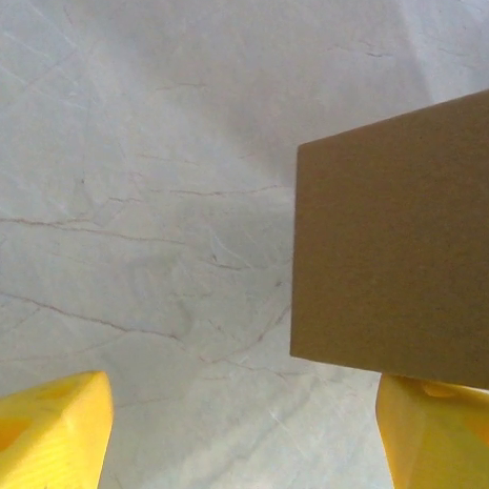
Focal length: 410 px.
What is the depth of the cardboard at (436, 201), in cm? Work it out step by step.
Actual span ≈ 4.7 cm
Edge pixels: (436, 105), (436, 380)
Span in pixels = 380 - 105 = 275 px
Depth = focal length * actual span / span in pixels = 410 * 4.7 / 275 = 7.0 cm
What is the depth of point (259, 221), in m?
0.136
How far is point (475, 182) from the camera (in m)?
0.066
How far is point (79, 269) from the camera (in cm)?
10.5
